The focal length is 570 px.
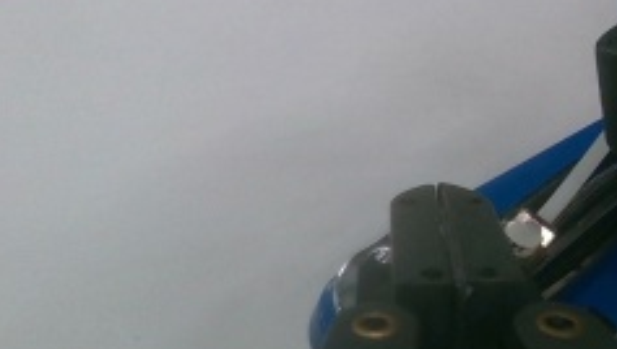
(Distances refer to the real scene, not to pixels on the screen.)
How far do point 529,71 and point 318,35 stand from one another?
0.287ft

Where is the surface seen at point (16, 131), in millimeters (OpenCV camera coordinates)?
(-90, -13, 190)

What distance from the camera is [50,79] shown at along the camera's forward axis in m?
0.211

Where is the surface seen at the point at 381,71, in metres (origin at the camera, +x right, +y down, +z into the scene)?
(0.029, -0.040, 0.219)

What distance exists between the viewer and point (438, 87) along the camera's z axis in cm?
21.2

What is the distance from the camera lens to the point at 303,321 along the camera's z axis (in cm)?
13.8

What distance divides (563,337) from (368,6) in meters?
0.219

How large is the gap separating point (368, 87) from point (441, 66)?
0.111 feet

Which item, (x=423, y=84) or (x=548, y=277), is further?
(x=423, y=84)

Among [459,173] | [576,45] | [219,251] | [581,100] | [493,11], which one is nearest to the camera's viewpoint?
[219,251]

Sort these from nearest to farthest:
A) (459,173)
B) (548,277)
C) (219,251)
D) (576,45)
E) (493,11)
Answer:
1. (548,277)
2. (219,251)
3. (459,173)
4. (576,45)
5. (493,11)

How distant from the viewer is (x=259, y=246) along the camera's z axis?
6.12 inches

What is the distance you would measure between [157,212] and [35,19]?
123mm

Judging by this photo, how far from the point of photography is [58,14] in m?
0.244

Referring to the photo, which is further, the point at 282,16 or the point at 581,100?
the point at 282,16

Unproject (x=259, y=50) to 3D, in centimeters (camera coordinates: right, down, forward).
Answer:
(-1.8, -4.8, 22.7)

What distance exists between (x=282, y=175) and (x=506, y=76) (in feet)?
0.338

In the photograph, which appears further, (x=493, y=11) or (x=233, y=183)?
(x=493, y=11)

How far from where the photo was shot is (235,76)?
0.214 m

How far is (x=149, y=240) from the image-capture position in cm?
15.7

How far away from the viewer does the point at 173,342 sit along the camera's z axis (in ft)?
0.441

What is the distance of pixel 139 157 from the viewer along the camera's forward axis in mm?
181

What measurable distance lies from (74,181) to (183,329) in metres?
0.064
